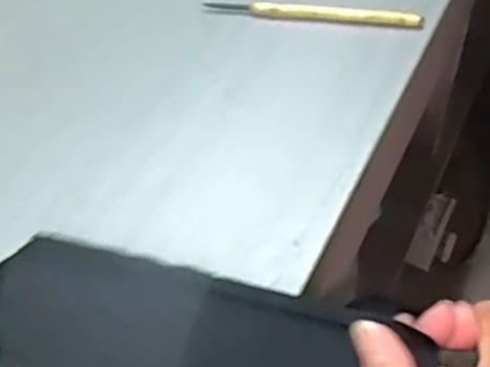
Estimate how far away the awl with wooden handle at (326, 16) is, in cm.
46.5
